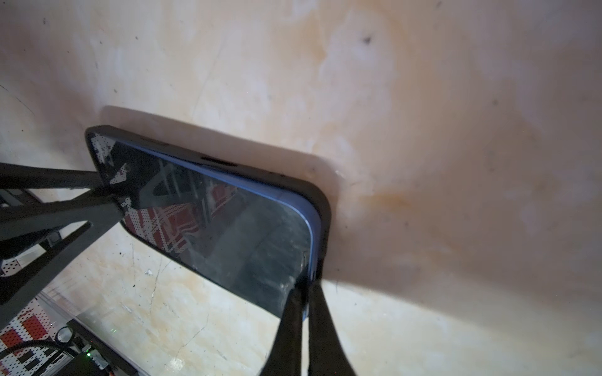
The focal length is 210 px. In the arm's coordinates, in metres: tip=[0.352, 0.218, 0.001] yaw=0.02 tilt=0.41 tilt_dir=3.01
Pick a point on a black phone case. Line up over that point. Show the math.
Black phone case: pixel (323, 208)
Spot straight below the gripper: (311, 284)
Error right in the picture ≈ 0.007 m
Error up in the picture ≈ 0.045 m
Picture right, in the arm's axes = (cos(yaw), sin(yaw)) = (cos(0.02), sin(0.02)) = (1.000, 0.020)
Picture up, in the arm's axes = (-sin(yaw), cos(yaw)) = (-0.020, 1.000)
Move = error right × picture right + error up × picture up = 0.007 × (1.000, 0.020) + 0.045 × (-0.020, 1.000) = (0.006, 0.045) m
Target = tip + move = (0.352, 0.218) + (0.006, 0.045) = (0.358, 0.263) m
Length of the move = √(0.006² + 0.045²) = 0.045 m
Lined up before moving (within 0.02 m)? 0.045 ≥ 0.02, so no
